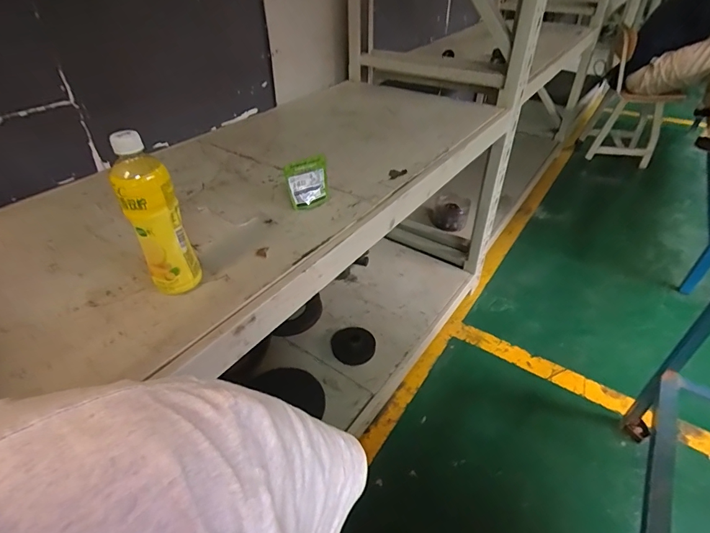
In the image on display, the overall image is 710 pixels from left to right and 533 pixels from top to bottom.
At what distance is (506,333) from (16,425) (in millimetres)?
1517

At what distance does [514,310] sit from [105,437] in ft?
5.29

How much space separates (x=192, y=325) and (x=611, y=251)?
1.94 meters

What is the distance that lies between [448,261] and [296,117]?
861mm

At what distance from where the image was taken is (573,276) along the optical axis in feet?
5.58

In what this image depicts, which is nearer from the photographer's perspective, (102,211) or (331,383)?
(102,211)

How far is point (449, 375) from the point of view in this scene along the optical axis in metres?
1.33

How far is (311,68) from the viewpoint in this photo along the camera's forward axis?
1.38 metres

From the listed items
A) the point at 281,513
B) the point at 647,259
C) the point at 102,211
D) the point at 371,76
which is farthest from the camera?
the point at 647,259

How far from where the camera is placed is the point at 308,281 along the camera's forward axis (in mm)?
620

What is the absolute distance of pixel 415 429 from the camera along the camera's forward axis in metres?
1.20

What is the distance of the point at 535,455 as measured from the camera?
1.12 metres

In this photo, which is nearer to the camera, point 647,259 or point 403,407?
point 403,407

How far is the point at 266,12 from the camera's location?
1.07 meters

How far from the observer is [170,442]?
0.560ft

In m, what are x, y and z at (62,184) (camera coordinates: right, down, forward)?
(-0.615, -0.173, 0.833)

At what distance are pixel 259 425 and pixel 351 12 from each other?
4.472ft

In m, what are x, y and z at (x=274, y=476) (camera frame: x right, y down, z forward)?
(-0.047, 0.123, 0.233)

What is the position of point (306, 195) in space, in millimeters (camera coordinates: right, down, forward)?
(-90, -132, 734)

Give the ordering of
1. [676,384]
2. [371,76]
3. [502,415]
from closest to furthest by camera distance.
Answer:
[676,384]
[502,415]
[371,76]

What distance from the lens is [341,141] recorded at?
3.224 ft

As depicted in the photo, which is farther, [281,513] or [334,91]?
[334,91]

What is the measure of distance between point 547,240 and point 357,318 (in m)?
1.09
